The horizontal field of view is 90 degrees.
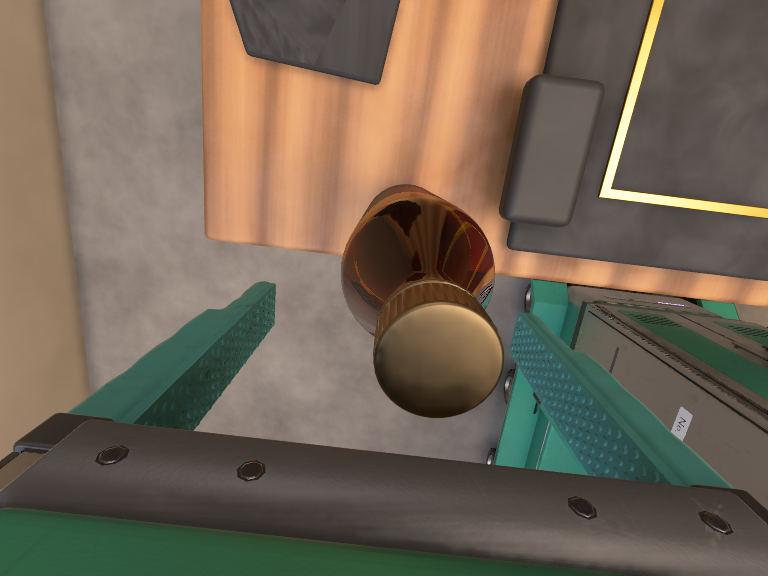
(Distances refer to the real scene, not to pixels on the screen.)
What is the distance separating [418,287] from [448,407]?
31 mm

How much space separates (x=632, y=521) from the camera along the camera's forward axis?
0.218 ft

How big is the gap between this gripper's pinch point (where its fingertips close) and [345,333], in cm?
97.5

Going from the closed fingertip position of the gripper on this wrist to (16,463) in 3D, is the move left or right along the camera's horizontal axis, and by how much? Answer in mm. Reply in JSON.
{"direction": "left", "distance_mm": 77}

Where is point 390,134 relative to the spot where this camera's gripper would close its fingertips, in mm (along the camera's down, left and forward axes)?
(-137, 1, 94)

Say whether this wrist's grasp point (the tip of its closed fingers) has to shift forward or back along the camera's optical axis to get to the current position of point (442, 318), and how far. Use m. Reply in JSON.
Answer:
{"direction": "back", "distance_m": 0.118}

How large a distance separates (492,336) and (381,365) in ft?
0.089

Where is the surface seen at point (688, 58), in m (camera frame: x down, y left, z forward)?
(-0.162, -0.215, 0.271)

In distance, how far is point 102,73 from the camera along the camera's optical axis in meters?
0.969

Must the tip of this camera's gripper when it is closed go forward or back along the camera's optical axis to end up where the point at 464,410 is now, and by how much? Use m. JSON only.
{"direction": "back", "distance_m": 0.111}

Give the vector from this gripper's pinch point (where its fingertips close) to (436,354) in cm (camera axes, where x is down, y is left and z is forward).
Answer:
(-0.1, -0.7, -11.6)

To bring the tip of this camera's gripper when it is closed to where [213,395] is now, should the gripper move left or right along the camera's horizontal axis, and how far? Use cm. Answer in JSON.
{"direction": "left", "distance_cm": 6.6}

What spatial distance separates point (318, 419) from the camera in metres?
1.258

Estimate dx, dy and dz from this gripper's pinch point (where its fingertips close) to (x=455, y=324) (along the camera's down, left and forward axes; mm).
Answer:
(-8, -11, -118)

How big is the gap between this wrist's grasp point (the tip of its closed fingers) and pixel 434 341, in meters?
0.117

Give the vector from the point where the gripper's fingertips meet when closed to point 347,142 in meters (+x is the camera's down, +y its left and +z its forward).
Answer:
(-0.131, 0.035, 0.096)

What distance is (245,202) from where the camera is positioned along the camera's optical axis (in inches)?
12.54

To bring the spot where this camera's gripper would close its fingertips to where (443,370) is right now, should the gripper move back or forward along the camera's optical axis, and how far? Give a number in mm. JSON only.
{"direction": "back", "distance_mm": 114}

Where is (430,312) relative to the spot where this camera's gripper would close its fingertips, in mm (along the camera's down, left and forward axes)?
(-11, -5, -119)
